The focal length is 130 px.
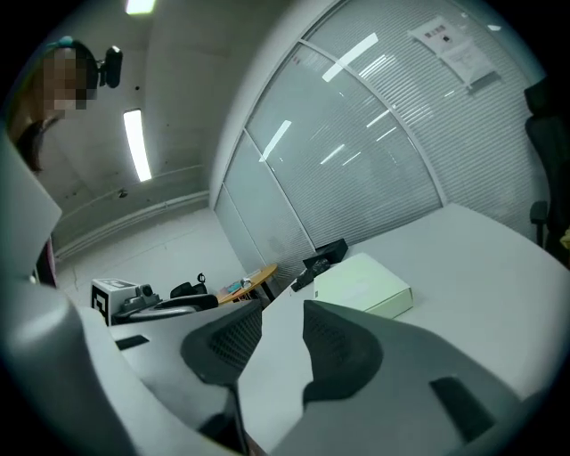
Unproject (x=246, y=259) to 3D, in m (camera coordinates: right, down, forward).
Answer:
(-0.754, 0.569, 2.474)

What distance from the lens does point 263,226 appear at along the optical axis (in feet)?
5.589

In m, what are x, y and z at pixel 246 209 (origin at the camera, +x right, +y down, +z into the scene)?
(-0.561, -0.285, 1.851)

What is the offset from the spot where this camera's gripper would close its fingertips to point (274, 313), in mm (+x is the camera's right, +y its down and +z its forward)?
(-42, 317, 434)

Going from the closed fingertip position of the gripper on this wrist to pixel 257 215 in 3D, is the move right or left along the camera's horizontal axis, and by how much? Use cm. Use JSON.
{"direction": "left", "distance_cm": 35.2}

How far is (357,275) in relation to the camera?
0.388 meters

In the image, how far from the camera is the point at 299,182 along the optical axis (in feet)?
3.654

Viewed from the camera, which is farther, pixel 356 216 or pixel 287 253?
pixel 287 253

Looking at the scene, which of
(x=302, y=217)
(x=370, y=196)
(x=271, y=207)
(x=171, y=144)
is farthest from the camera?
(x=171, y=144)

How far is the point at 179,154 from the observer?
2096mm

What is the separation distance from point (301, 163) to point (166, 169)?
3.056 meters

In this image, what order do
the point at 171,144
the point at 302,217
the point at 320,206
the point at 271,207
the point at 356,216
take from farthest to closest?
the point at 171,144 → the point at 271,207 → the point at 302,217 → the point at 320,206 → the point at 356,216

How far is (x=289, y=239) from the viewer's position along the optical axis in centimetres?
144.6

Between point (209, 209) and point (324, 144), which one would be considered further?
point (209, 209)

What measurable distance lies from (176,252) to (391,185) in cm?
327.9

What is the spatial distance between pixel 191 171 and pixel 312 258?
10.249 feet

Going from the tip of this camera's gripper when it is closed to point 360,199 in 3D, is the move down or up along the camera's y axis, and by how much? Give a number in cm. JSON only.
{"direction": "up", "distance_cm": 26.2}

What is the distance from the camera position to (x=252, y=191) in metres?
1.612

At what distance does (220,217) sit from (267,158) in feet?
6.296

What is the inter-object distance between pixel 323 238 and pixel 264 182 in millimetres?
850

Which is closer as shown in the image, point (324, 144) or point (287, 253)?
point (324, 144)

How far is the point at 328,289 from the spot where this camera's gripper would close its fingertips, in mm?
373

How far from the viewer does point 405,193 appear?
0.621 meters

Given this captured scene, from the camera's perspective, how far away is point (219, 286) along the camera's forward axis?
95.87 inches

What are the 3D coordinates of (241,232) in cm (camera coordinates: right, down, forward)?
(-74.1, 5.2, 219.9)

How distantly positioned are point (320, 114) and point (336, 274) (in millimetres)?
1032

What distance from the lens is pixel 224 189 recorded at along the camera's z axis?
82.47 inches
